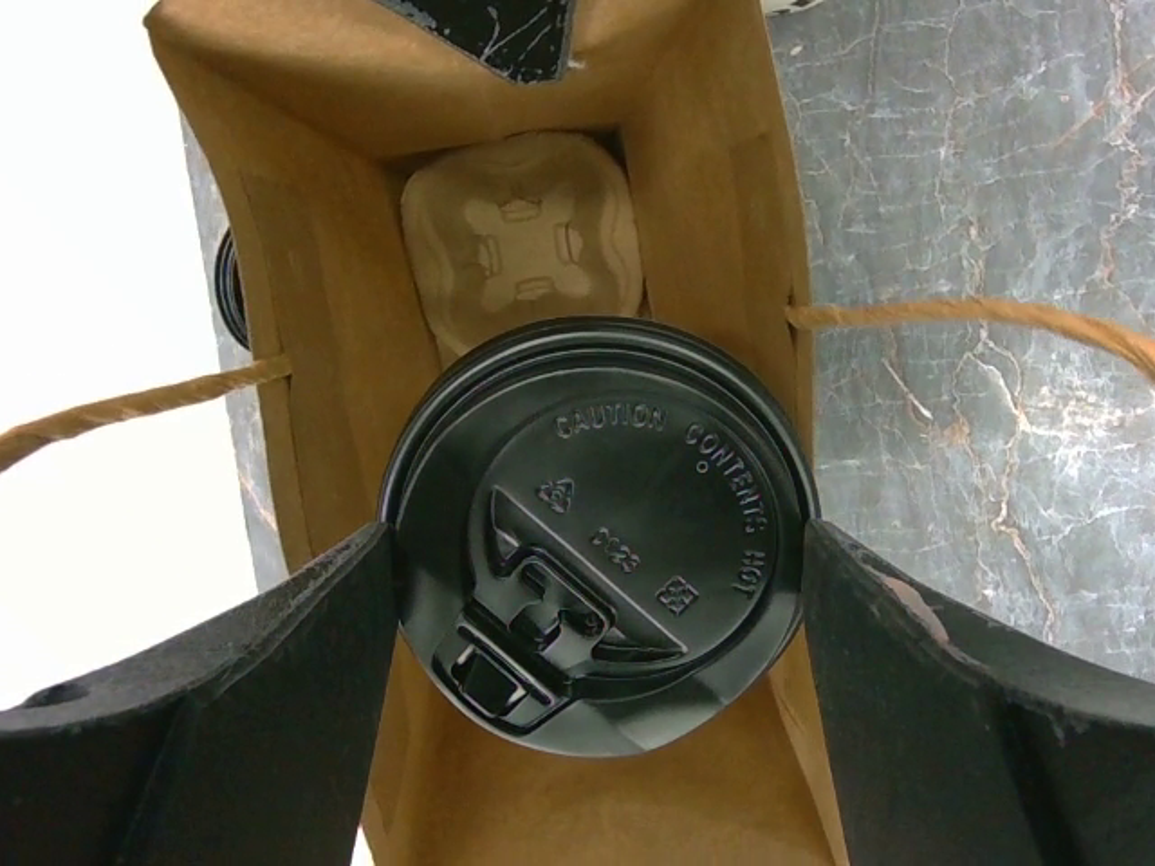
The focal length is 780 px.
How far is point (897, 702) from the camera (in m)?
0.095
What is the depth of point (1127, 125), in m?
0.283
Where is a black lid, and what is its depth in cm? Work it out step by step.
Location: (601, 497)
Edge pixels: (559, 751), (629, 319)
Apparent span = sqrt((629 - 559)^2 + (751 - 319)^2) = 438 px
Real span: about 8.3 cm
Distance from the camera = focal length * real span / apparent span = 780 * 8.3 / 438 = 14.8 cm
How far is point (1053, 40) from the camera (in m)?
0.287
